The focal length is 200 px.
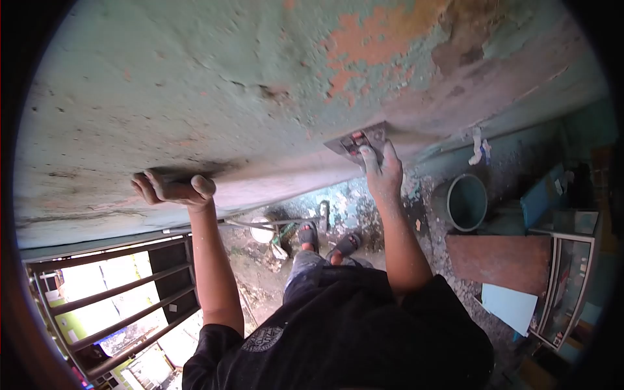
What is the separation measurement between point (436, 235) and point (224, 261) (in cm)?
147.6

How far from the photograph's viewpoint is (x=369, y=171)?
0.322m

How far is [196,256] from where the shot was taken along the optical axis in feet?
1.010

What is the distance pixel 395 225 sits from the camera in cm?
33.8

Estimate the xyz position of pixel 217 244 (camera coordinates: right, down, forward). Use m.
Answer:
(-0.183, 0.097, 0.315)

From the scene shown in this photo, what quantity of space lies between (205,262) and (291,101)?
312mm

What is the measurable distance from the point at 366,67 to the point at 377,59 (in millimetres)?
11

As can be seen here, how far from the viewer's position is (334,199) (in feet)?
4.664

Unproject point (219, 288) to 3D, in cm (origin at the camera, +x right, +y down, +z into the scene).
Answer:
(-18.5, 18.1, 30.2)

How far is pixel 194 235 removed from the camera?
30.3 centimetres

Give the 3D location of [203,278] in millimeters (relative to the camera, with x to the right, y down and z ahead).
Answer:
(-218, 167, 302)

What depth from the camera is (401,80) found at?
0.149 m

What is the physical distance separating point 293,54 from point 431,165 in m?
1.510

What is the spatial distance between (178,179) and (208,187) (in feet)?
0.152

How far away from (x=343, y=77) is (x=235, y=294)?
408 mm

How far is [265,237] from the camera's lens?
1.374 m

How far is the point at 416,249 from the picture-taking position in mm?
345

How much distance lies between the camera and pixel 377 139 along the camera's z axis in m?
0.290
